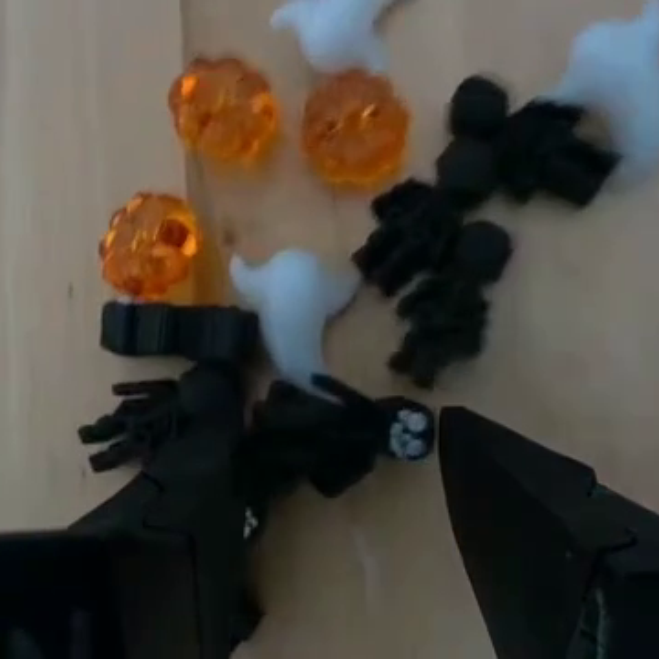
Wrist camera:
Question: Looking at the image, how far left or right of the fingertips is the Halloween decoration at (436, 275) in centimetres? Format: JSON Use signs: + is right.
Answer: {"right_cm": 1.2}

Question: Based on the wrist camera, what up or down move of the end effector aligns it with the Halloween decoration at (436, 275) in centimetres? Format: JSON Use signs: + is up.
Answer: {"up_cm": 2.7}

Question: Is the gripper going to be short of the Halloween decoration at (436, 275) even after moving 3 centimetres in the direction it points? Format: JSON
Answer: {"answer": false}

